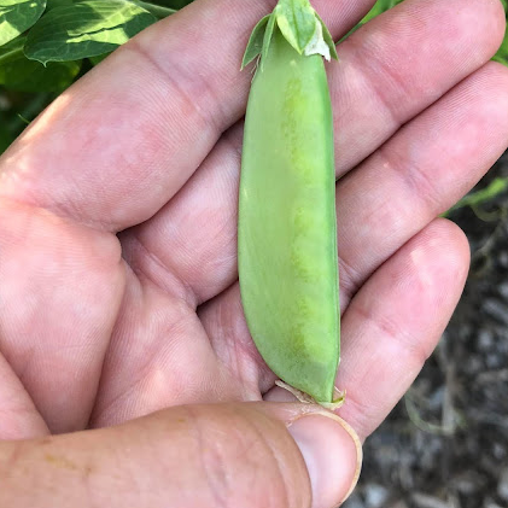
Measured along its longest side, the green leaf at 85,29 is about 2.6 cm.
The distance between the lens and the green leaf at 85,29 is 22.6 cm.
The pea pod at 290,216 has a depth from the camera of 23.3 cm.
